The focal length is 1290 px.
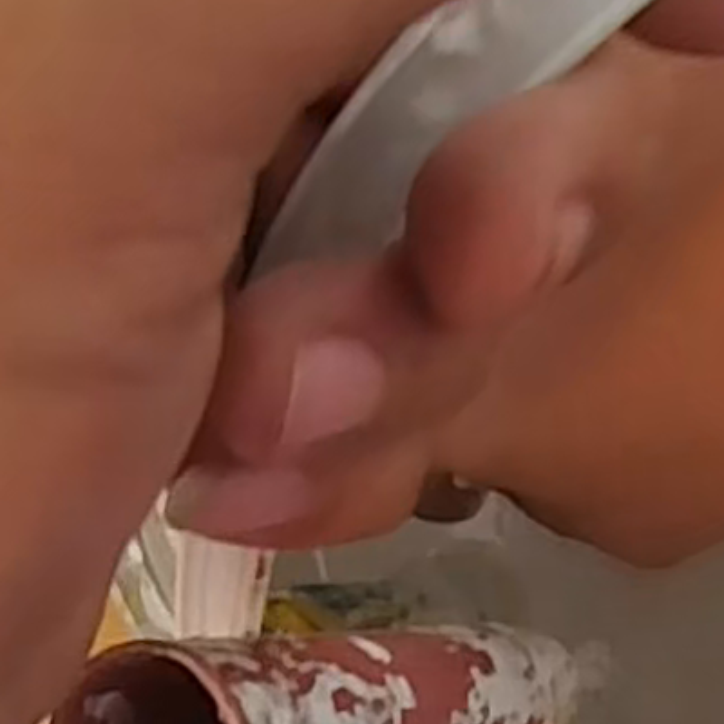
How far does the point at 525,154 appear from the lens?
105 millimetres

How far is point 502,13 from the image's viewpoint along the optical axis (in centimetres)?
12.0

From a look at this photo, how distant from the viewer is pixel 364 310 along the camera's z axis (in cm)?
11.0

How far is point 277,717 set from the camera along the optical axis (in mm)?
128

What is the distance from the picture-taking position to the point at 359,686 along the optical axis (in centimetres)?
14.6

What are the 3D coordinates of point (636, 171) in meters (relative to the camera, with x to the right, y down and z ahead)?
(0.034, -0.023, 0.162)

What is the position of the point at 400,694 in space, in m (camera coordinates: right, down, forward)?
(0.005, 0.041, 0.155)

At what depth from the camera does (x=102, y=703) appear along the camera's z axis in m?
0.14

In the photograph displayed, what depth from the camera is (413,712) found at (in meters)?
0.16

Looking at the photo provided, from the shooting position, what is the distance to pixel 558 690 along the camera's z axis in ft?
0.69

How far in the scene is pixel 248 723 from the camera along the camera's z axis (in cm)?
12.3
